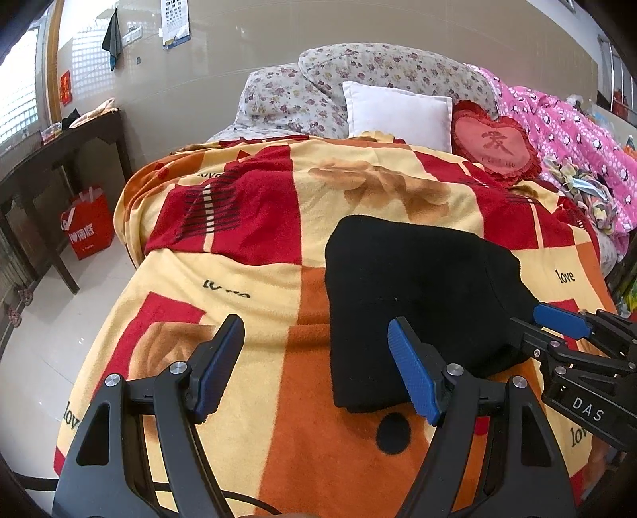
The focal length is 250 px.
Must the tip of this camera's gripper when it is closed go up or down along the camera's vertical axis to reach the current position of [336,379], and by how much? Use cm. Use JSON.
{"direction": "down", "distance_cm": 4.5}

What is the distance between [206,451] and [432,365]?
17.2 cm

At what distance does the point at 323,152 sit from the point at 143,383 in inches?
16.87

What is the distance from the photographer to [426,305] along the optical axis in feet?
0.560

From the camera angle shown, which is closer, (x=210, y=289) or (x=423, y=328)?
(x=423, y=328)

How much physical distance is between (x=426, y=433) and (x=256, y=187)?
0.332 meters

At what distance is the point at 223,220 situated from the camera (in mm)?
317

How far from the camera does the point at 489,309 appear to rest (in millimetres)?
171

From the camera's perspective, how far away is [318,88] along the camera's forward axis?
75.5 cm

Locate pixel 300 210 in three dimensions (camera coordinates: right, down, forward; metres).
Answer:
(-0.020, -0.064, 0.311)

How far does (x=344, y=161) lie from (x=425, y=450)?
16.37 inches

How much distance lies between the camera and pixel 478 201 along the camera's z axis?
0.288 m

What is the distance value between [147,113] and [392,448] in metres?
1.737

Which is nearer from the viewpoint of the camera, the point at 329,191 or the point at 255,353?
the point at 255,353

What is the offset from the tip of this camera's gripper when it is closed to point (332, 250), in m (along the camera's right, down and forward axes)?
(0.014, -0.043, 0.074)

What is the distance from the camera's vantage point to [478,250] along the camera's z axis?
20.7 cm

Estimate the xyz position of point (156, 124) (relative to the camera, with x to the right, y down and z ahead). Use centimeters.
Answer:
(-96.3, -82.1, 108.5)

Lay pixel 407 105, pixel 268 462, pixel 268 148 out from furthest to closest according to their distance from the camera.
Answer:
pixel 407 105, pixel 268 148, pixel 268 462

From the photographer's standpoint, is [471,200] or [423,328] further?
[471,200]

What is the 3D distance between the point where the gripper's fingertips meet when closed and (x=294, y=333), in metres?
0.087

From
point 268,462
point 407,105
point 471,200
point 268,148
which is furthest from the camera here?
point 407,105

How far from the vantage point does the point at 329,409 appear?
16.2 centimetres

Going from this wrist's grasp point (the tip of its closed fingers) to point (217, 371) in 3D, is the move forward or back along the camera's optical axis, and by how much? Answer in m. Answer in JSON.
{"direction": "back", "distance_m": 0.054}

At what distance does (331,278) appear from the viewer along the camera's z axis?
192mm

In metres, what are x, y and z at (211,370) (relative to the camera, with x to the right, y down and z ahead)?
(-0.036, 0.038, 0.073)

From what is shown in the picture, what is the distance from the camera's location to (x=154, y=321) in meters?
0.213

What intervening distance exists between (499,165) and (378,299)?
0.862 m
